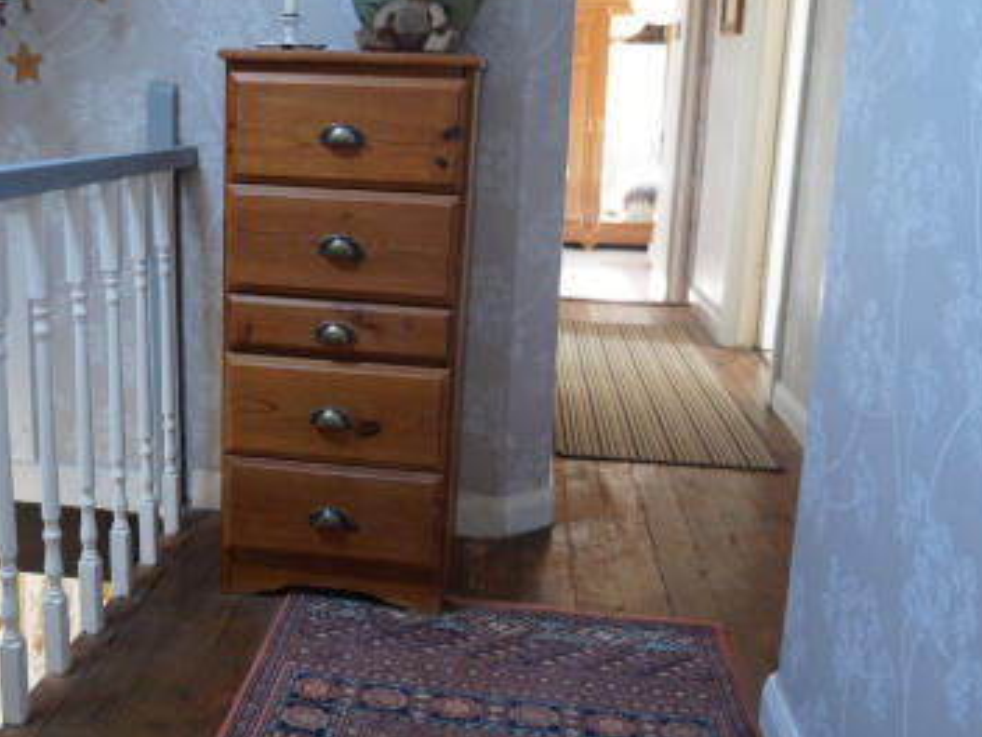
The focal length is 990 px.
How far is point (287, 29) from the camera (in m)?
2.031
